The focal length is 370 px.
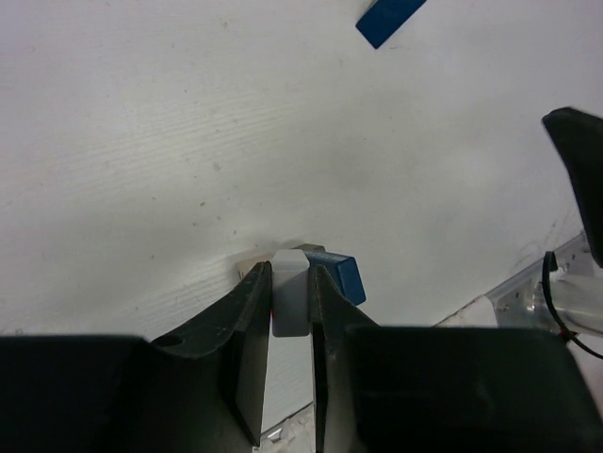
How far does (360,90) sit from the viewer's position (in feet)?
1.07

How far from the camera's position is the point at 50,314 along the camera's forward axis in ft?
0.74

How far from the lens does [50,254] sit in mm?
224

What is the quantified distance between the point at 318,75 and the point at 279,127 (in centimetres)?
6.0

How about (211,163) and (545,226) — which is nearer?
(211,163)

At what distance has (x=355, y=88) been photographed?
0.32 meters

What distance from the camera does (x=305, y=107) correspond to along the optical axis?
30.2 centimetres

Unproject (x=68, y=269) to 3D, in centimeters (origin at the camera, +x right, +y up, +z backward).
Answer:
(-15.1, -2.5, -22.9)

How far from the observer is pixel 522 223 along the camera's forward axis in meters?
0.43

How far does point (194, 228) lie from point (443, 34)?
0.32 m

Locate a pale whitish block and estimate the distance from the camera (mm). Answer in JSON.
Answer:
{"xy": [290, 295], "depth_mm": 150}

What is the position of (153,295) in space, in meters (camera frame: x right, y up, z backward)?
(-0.107, -0.046, -0.252)

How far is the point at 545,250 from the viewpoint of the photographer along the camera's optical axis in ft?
1.51

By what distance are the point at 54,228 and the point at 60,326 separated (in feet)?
0.20

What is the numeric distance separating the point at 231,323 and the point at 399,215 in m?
0.29

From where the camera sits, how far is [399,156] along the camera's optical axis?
1.139ft

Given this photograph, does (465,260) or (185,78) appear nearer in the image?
(185,78)

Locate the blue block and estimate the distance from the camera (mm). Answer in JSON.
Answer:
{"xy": [346, 276], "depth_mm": 220}
